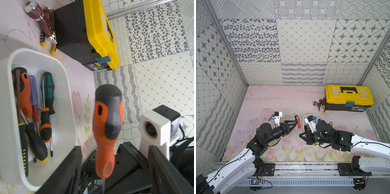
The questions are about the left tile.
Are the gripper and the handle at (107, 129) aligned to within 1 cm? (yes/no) no
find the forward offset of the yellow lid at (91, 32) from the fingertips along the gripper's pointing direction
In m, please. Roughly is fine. 0.34 m in the pointing direction.
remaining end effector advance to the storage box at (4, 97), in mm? Estimated 99 mm.
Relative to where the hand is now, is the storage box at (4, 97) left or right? I'm going with left.
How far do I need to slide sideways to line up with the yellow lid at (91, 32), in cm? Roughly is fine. I'd say 7 cm left.
